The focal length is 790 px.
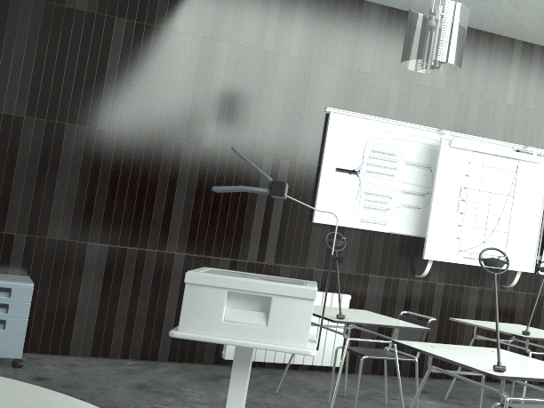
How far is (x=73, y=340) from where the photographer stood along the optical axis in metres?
6.05

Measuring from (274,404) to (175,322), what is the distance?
1.36m

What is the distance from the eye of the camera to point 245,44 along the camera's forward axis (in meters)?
6.52

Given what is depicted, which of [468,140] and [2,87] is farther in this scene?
[468,140]

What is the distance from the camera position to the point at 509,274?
7453 millimetres

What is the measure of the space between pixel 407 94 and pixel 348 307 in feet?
6.44

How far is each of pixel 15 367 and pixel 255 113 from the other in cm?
273

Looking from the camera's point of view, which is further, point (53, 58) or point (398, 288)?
point (398, 288)

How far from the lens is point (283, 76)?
261 inches

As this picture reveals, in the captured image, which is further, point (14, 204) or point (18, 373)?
point (14, 204)

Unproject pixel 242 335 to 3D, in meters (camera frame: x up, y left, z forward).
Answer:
(-0.55, 0.12, 3.29)

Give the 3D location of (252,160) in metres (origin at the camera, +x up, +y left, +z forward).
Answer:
(0.36, 0.16, 6.52)

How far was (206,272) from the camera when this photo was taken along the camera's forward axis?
3.40 metres

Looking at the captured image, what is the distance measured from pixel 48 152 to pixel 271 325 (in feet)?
10.8

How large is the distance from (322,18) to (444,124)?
4.90ft

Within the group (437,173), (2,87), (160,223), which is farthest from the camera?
(437,173)

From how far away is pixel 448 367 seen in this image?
7249 mm

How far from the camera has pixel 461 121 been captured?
7.25m

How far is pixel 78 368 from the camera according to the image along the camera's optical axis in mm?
5637

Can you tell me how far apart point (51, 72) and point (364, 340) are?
3070 mm

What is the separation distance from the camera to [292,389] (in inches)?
231

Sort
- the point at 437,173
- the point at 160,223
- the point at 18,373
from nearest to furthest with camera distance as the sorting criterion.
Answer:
the point at 18,373, the point at 160,223, the point at 437,173

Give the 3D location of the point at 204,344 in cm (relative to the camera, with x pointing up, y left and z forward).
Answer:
(-114, 55, 641)
